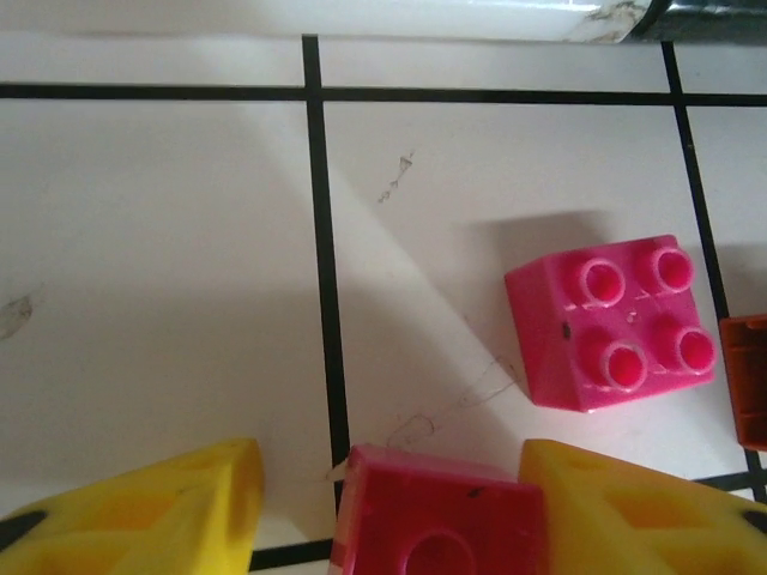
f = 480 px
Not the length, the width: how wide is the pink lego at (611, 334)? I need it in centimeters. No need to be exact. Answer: 4 centimetres.
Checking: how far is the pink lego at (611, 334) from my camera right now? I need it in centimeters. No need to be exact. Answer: 9 centimetres.
